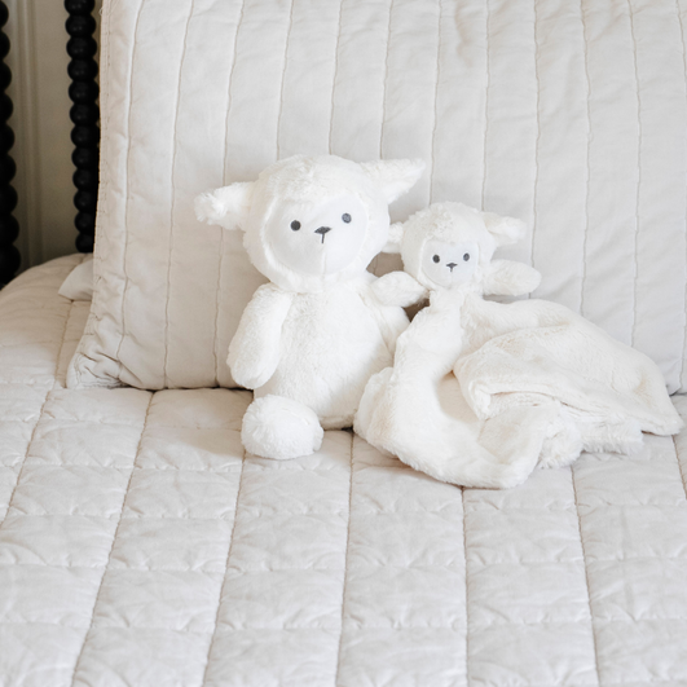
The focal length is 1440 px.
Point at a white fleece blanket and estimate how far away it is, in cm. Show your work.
Position in the image: (510, 392)
Opposite edges: (365, 395), (665, 390)
Apparent size = √((665 − 365)² + (395 − 390)²) = 300 px
True size ≈ 30.5 cm
Distance from the camera = focal length × true size / apparent size = 1440 × 30.5 / 300 = 146.4 cm
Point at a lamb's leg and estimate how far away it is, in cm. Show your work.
Position in the image: (281, 428)
Opposite edges: (243, 423), (322, 435)
Apparent size = √((322 − 243)² + (435 − 423)²) = 80 px
True size ≈ 8.0 cm
Distance from the camera = focal length × true size / apparent size = 1440 × 8.0 / 80 = 144.0 cm
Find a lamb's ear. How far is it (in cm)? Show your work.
Position in the image: (395, 175)
Opposite edges: (370, 176), (422, 174)
Apparent size = √((422 − 370)² + (176 − 174)²) = 52 px
True size ≈ 5.5 cm
Distance from the camera = focal length × true size / apparent size = 1440 × 5.5 / 52 = 152.3 cm
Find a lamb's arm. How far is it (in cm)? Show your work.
Position in the image: (259, 338)
Opposite edges: (243, 387), (274, 286)
Apparent size = √((274 − 243)² + (387 − 286)²) = 106 px
True size ≈ 10.9 cm
Distance from the camera = focal length × true size / apparent size = 1440 × 10.9 / 106 = 148.1 cm
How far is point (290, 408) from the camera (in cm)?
145.4
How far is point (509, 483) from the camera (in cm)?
138.7
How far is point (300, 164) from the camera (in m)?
1.482
